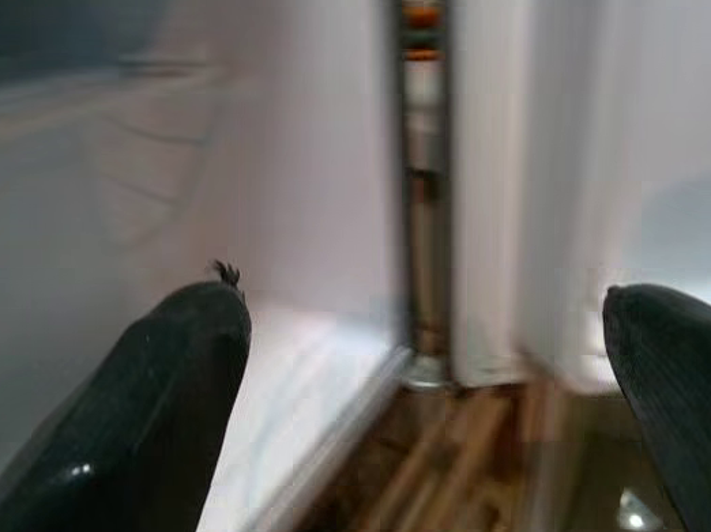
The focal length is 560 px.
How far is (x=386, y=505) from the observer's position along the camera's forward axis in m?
0.310

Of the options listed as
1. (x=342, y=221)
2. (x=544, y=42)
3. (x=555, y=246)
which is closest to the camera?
(x=544, y=42)

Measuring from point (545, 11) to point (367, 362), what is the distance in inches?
8.86

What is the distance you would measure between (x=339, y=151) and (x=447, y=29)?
0.305ft

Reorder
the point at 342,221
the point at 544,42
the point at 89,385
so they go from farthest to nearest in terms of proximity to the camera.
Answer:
the point at 342,221 > the point at 544,42 > the point at 89,385

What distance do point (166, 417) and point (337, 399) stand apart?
27.3 cm

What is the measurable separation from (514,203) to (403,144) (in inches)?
2.65

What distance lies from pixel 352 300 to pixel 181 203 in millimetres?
144

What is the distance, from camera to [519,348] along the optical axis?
1.014 feet

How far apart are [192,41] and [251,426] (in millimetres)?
227

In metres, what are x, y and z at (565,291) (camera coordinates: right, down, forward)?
(0.109, 0.013, 0.282)

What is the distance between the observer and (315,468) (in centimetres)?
29.0

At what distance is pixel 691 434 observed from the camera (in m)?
0.072

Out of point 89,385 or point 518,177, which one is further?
point 518,177

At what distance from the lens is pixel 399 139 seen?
29.3 centimetres

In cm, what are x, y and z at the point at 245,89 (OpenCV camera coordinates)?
(-6.4, -10.4, 32.6)

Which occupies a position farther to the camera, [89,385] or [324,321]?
[324,321]

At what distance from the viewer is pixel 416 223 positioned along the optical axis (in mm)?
321

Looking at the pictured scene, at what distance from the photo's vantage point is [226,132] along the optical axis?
35.1 centimetres

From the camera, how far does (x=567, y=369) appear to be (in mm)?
291

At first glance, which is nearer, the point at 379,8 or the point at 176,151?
the point at 379,8

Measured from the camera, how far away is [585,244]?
284mm

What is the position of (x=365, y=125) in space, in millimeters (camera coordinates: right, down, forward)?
(6, -75, 295)
